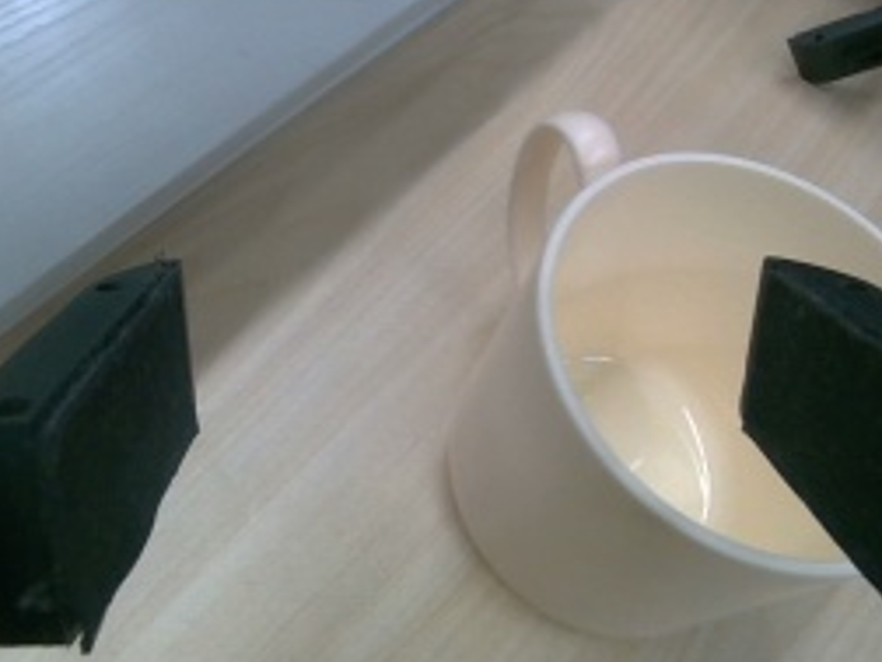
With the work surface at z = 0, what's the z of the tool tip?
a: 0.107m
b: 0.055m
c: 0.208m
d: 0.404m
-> a: 0.107m
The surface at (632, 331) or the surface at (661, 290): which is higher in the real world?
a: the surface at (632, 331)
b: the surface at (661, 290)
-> b: the surface at (661, 290)
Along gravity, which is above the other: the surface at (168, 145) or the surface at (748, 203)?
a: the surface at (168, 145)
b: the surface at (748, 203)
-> b: the surface at (748, 203)
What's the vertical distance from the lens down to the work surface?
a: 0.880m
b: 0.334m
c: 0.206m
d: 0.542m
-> c: 0.206m
